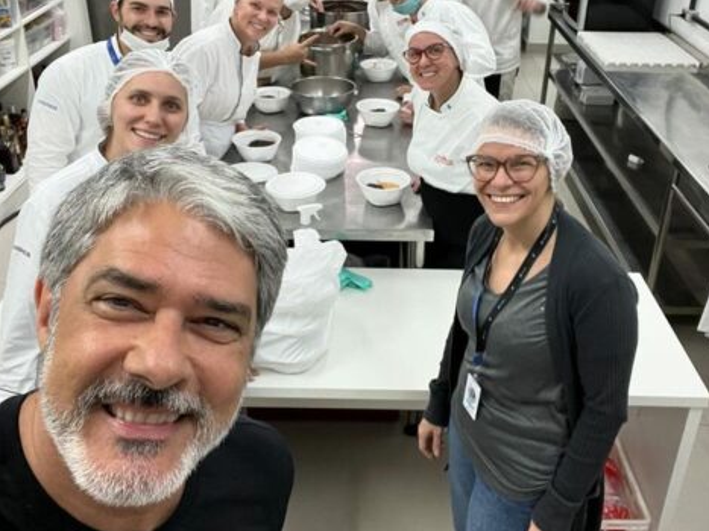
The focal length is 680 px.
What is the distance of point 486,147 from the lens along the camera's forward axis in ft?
4.79

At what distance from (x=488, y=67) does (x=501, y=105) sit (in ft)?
4.39

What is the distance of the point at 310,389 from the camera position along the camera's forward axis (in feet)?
6.23

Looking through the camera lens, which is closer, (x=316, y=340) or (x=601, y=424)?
(x=601, y=424)

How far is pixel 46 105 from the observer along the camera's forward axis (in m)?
2.36

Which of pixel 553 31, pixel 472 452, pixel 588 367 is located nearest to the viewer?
pixel 588 367

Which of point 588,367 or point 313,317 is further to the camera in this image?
point 313,317

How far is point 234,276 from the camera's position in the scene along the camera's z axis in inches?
33.7

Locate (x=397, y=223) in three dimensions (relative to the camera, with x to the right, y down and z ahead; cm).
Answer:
(15, -15, 238)

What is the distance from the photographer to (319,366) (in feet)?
6.45

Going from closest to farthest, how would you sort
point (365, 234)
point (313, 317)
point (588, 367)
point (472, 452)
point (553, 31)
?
point (588, 367), point (472, 452), point (313, 317), point (365, 234), point (553, 31)

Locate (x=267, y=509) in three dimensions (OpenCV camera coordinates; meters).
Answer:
(-0.14, 0.39, 1.14)

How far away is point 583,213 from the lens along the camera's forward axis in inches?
162

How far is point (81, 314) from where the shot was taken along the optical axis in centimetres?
83

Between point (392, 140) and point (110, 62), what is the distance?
3.91 feet

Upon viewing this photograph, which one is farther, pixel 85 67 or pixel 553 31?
pixel 553 31

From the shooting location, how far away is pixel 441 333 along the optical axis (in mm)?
2096

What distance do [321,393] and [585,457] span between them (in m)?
0.77

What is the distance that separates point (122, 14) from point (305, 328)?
1416 millimetres

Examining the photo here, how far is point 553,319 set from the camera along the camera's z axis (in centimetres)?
131

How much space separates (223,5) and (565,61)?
2.76 m

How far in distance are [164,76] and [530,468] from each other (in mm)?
1397

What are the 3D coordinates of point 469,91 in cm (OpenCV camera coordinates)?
(41, -62, 240)
